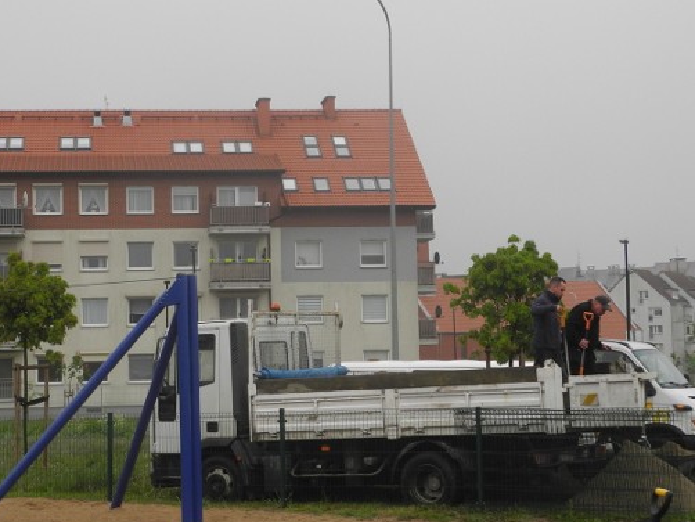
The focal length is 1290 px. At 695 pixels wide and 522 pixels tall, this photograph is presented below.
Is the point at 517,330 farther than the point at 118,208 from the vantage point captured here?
No

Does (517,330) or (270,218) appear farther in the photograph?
(270,218)

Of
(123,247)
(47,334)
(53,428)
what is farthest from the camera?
(123,247)

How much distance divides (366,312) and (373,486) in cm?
3847

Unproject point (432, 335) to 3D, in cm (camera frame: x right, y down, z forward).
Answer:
(401, 353, 6135)

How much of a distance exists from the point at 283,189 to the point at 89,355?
36.4ft

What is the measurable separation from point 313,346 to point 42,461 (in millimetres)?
5538

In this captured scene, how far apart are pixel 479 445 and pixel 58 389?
129 ft

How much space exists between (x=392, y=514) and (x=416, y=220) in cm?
4197

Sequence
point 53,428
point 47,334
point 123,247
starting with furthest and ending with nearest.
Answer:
point 123,247, point 47,334, point 53,428

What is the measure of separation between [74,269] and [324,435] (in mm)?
39166

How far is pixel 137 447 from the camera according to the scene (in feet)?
57.4

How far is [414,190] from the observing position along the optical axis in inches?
2259

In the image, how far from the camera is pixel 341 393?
17.5m

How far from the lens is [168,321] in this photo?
17.9 meters

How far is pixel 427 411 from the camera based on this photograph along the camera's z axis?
1712 centimetres

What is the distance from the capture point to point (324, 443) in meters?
17.7

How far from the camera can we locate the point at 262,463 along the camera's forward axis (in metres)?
18.1

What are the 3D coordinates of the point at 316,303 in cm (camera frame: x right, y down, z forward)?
(-136, 187, 5624)

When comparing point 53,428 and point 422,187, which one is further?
point 422,187

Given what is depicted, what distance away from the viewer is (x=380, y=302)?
186 ft

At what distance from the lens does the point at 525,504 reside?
16551 mm

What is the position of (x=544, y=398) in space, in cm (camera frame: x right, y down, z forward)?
(253, 176, 1677)
